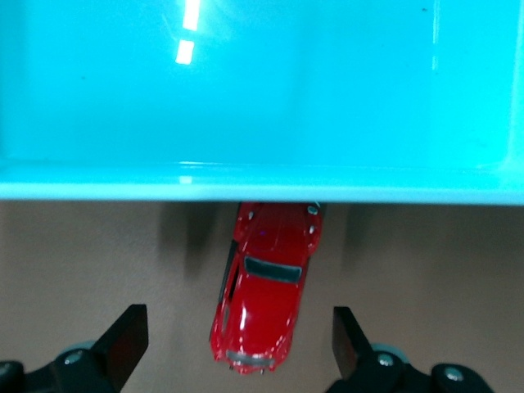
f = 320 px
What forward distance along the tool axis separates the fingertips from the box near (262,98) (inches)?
0.8in
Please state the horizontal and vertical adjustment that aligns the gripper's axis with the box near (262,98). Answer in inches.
0.4in to the right, then 4.4in up
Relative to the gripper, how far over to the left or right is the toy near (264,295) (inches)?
0.4in to the right
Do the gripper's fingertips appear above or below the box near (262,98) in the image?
below
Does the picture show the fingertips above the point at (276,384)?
yes
